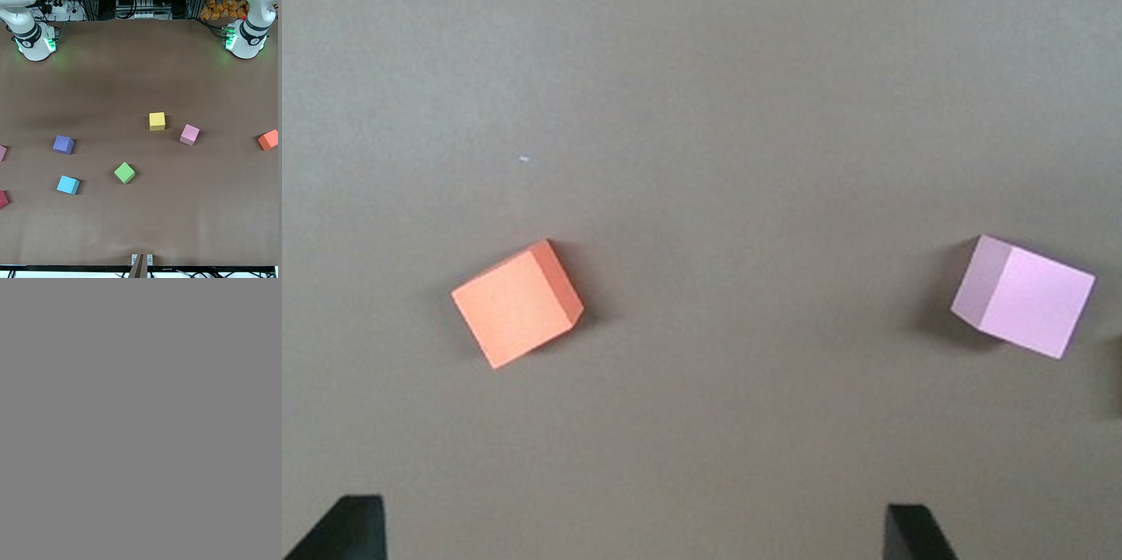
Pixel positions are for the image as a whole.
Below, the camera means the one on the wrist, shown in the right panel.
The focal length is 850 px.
the pink block located at (1024, 294) - width (cm)	8.1
Euclidean the pink block located at (1024, 294)–the orange block located at (516, 303) (cm)	33.8
